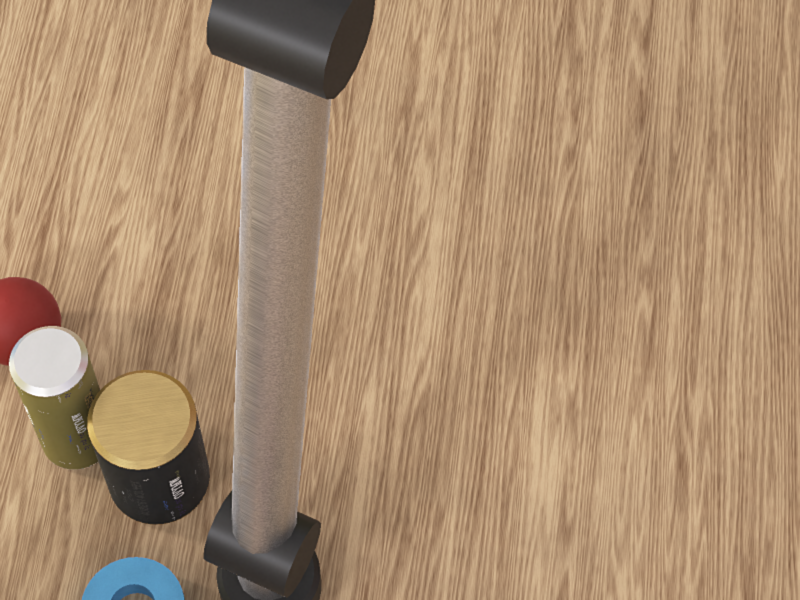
Input: Given pixel (x=133, y=112) and the can at pixel (x=149, y=446), return the one closer to the camera. Answer in a sentence.
Output: Of pixel (x=133, y=112) and the can at pixel (x=149, y=446), the one in front from the camera's view is the can at pixel (x=149, y=446).
Input: How far into the scene is the ball at pixel (x=23, y=311), counting from the camera? [m] Answer in a sentence.
Output: From the look of it, the ball at pixel (x=23, y=311) is 1.30 m from the camera.
Input: Let me know the depth of pixel (x=475, y=524). [m] Answer in a sentence.
Output: The image puts pixel (x=475, y=524) at a depth of 1.29 m.
Input: Figure out whether pixel (x=49, y=388) or pixel (x=66, y=283) is nearer the camera. Answer in a sentence.
Output: Of the two, pixel (x=66, y=283) and pixel (x=49, y=388), the one nearest the camera is pixel (x=49, y=388).
Input: Estimate the distance from the camera to pixel (x=420, y=338). [m] Answer in a sentence.
Output: Measured from the camera, pixel (x=420, y=338) is 1.36 m away.
Input: What's the depth of pixel (x=115, y=381) in this frame? [m] Answer in a sentence.
Output: Relative to the camera, pixel (x=115, y=381) sits at a depth of 1.22 m.
